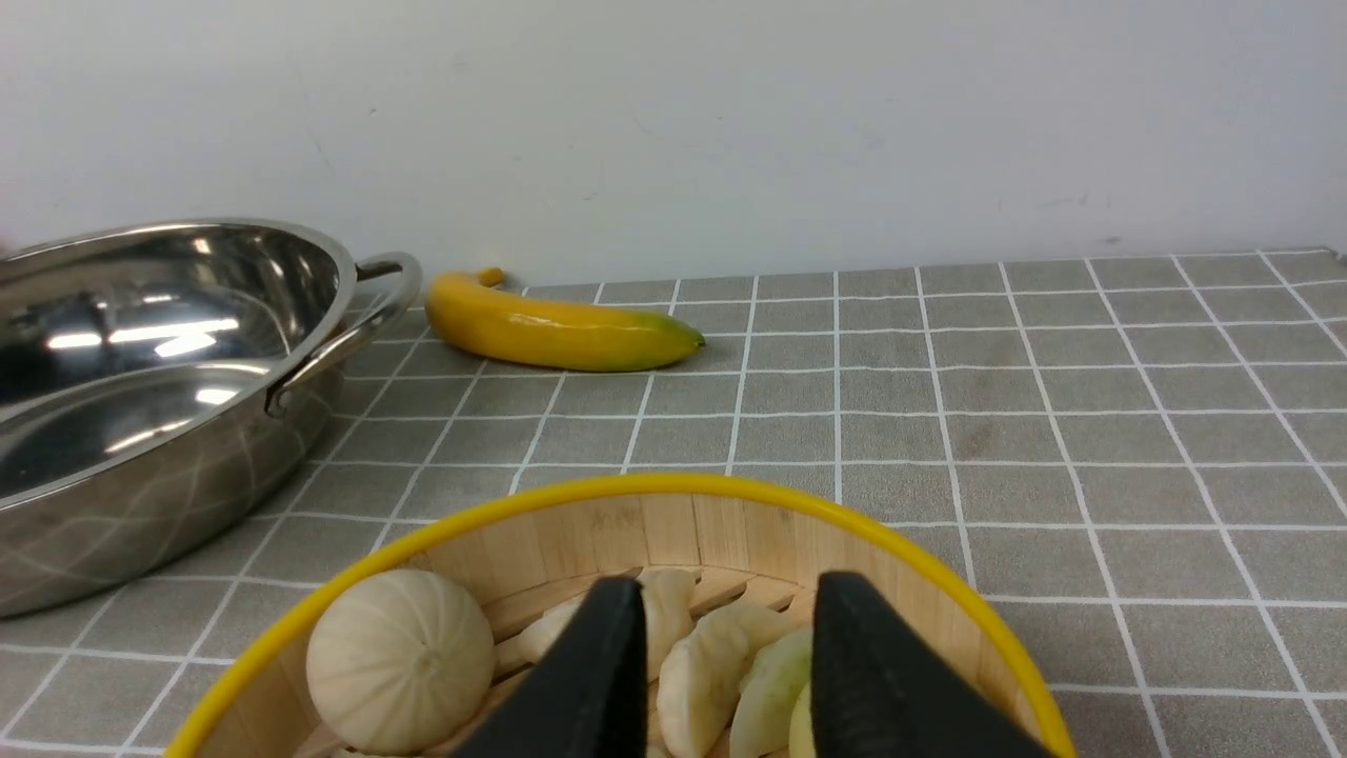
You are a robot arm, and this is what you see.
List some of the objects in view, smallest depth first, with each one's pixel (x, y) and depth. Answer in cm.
1. beige round vegetable: [400, 660], 26.8 cm
2. pale green vegetable piece: [698, 695], 26.9 cm
3. pale green vegetable piece: [776, 679], 27.7 cm
4. wooden bowl: [523, 555], 33.4 cm
5. yellow banana: [463, 308], 52.3 cm
6. metal bowl: [158, 382], 53.5 cm

